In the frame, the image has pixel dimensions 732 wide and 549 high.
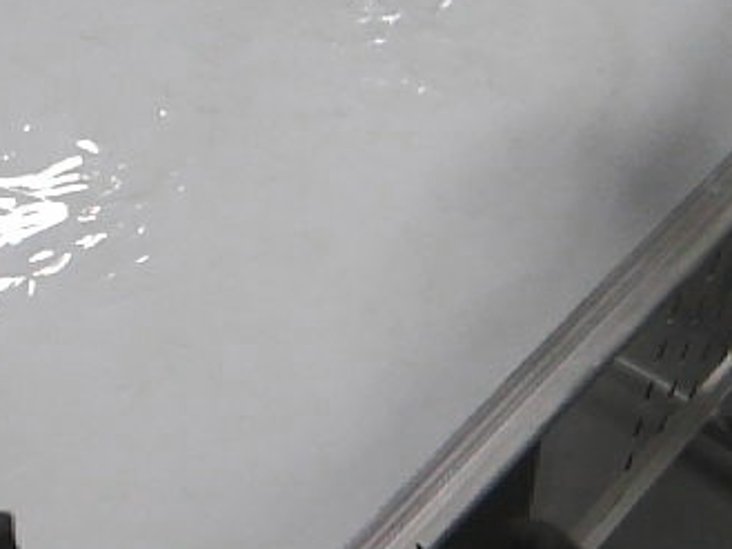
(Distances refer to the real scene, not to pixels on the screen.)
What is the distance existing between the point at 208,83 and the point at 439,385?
111mm

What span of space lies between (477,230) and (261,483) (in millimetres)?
101

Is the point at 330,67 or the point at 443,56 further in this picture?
the point at 443,56

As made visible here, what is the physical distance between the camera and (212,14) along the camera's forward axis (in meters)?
0.28

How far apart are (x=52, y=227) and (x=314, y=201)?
75mm

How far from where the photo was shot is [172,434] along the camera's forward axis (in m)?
0.28

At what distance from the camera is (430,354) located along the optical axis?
321mm

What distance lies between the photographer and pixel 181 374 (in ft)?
0.91

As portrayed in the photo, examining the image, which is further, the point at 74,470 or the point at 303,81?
the point at 303,81

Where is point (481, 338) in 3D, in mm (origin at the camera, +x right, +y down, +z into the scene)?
(34, 19, 332)

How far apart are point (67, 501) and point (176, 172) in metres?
0.09

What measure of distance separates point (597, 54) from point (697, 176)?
0.193 feet

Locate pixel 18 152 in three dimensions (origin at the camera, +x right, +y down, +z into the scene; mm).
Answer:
(-83, -29, 255)

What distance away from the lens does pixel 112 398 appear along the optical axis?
26.7 centimetres

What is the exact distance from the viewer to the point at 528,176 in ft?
1.13

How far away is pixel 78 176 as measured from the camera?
26.3cm

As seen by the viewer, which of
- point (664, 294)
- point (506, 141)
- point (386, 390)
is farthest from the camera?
point (664, 294)

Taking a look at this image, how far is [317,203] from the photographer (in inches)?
11.84

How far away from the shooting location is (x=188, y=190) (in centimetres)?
27.9

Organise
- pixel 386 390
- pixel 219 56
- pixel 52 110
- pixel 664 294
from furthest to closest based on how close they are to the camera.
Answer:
1. pixel 664 294
2. pixel 386 390
3. pixel 219 56
4. pixel 52 110

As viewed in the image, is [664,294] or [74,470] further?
[664,294]

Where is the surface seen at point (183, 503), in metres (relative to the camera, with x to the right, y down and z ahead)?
(-0.047, 0.059, 0.277)

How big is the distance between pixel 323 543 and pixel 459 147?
0.398 ft
